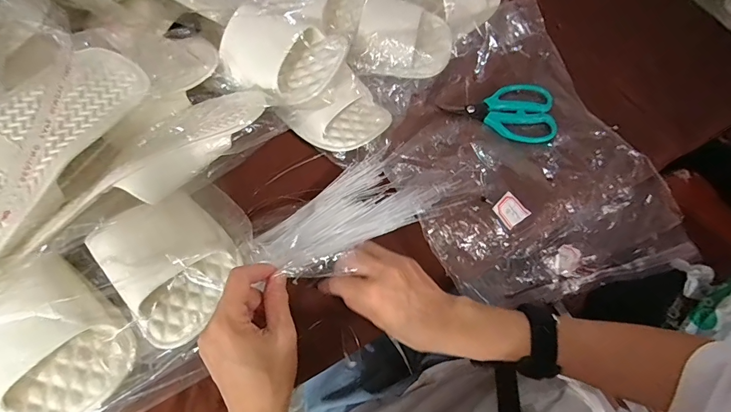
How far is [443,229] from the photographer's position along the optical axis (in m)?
0.391

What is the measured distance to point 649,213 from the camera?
0.437 meters

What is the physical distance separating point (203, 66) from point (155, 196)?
155 mm

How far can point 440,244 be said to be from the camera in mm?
386

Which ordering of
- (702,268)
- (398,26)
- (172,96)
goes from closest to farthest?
(172,96) < (398,26) < (702,268)

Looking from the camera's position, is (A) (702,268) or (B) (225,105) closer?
(B) (225,105)

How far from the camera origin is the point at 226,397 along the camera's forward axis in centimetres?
29.9

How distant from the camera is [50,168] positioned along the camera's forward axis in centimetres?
32.4

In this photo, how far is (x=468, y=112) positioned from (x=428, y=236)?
7.55 inches

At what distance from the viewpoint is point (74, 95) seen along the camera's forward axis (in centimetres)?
35.1

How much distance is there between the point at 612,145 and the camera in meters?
0.458

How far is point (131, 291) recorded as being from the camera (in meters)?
0.343

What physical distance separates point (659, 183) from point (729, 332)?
364 millimetres

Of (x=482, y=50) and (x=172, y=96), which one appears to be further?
(x=482, y=50)

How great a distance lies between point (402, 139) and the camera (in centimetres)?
47.2

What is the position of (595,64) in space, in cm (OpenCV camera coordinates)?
(30.8, -18.9, 52.5)

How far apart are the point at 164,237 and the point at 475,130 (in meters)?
0.363

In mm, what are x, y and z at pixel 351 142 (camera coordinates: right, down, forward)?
(-16, -72, 446)

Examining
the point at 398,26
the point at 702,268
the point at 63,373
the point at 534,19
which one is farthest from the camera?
the point at 702,268

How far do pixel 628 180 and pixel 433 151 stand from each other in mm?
222

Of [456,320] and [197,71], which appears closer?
[456,320]

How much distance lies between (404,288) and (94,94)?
32.7 cm

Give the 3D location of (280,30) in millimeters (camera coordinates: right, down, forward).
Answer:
(-91, -188, 421)
